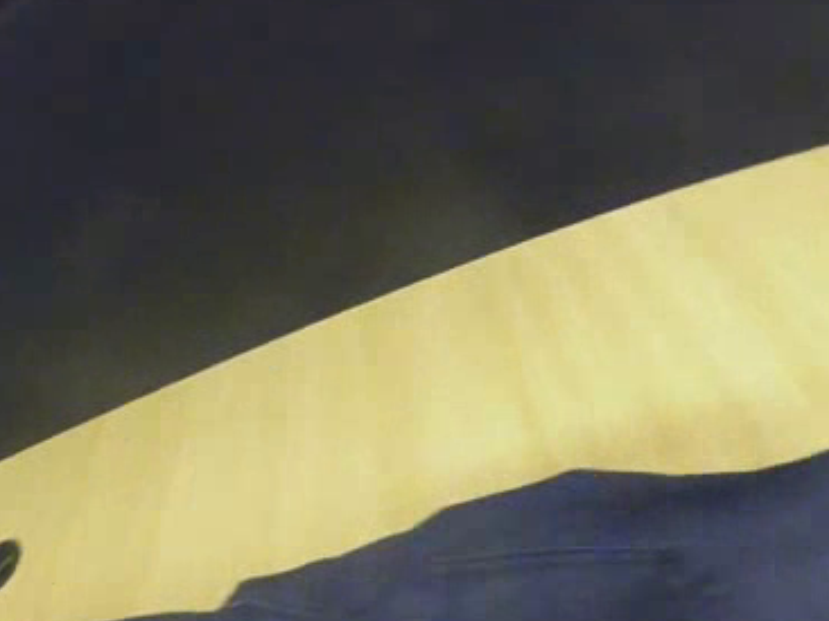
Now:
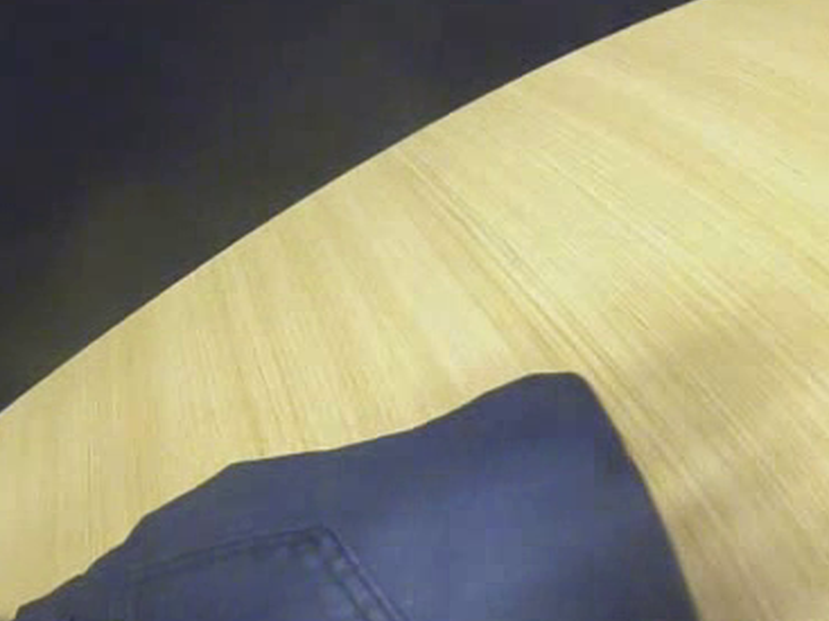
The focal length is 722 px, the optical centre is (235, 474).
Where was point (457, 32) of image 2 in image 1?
[770, 93]
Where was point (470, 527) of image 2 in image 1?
[823, 571]
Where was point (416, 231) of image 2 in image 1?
[719, 274]
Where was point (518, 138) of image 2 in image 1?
[812, 208]
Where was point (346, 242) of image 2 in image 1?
[644, 269]
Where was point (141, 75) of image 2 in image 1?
[489, 52]
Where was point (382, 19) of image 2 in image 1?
[715, 62]
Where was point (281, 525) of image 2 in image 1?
[630, 539]
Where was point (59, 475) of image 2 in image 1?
[289, 445]
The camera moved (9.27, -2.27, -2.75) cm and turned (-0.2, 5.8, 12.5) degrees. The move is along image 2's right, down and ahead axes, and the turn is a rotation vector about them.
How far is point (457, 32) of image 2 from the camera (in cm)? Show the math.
Same point in image 1: (770, 93)
Lens distortion: too large to triangulate
Estimated depth: about 32.8 cm
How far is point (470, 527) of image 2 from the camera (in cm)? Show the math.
Same point in image 1: (823, 571)
Lens distortion: too large to triangulate
Estimated depth: about 20.8 cm
